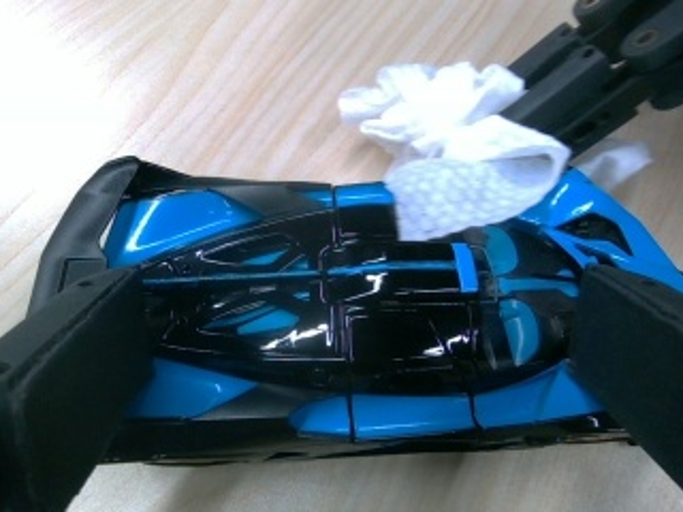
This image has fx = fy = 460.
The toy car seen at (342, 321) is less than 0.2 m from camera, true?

yep

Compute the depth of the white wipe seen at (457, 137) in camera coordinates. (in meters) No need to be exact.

0.12

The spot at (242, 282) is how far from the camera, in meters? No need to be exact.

0.10

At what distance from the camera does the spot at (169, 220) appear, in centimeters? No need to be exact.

10

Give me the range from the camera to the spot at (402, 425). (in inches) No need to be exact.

4

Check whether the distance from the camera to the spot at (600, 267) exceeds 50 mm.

yep

